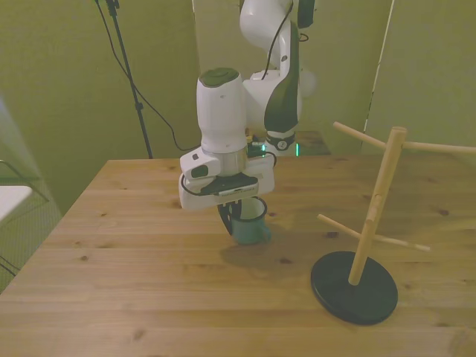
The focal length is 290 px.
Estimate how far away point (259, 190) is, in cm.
61.2
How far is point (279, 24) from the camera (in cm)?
60.1
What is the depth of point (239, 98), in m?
0.485
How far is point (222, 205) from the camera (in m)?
0.609
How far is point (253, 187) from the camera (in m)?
0.604
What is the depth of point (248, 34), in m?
0.654
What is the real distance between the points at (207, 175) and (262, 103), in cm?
16.7
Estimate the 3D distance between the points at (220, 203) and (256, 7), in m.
0.424
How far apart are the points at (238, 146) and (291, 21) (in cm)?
30.3
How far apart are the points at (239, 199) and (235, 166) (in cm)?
10.4
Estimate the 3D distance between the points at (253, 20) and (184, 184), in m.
0.381
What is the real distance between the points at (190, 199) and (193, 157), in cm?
8.4
